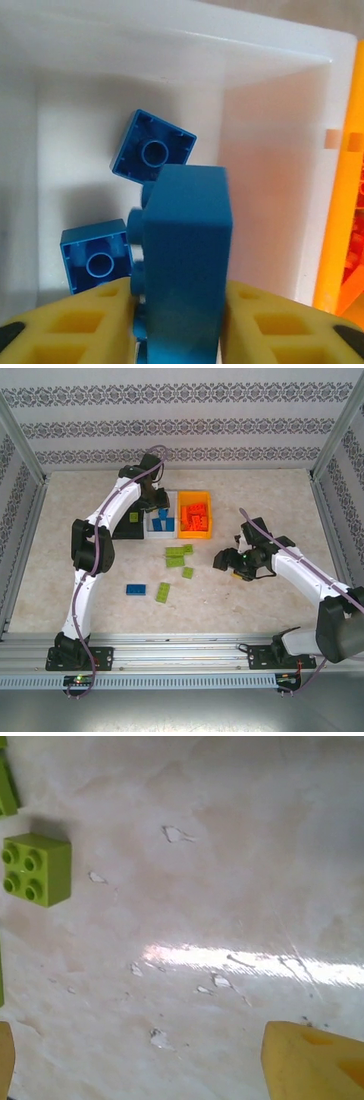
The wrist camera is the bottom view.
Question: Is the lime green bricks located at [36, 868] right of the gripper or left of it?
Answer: Left.

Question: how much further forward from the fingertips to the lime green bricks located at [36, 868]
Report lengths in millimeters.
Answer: 106 mm.

